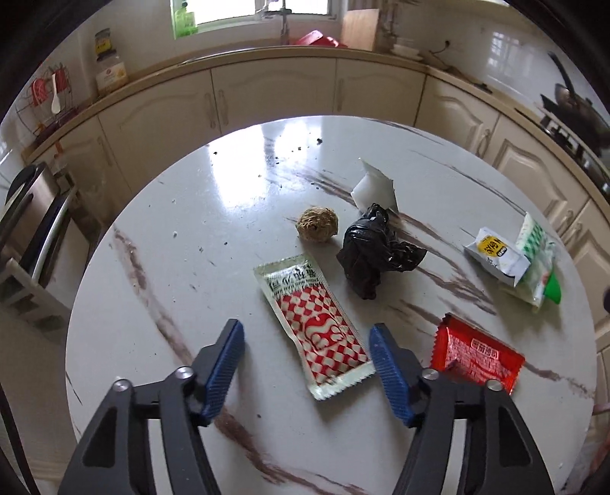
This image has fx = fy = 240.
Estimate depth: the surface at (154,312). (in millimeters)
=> 144 millimeters
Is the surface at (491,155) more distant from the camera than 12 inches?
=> yep
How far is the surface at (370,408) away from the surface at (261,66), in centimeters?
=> 85.1 centimeters
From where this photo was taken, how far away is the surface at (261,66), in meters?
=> 0.556 meters
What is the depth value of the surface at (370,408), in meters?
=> 0.114 meters
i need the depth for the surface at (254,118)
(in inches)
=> 27.6 inches
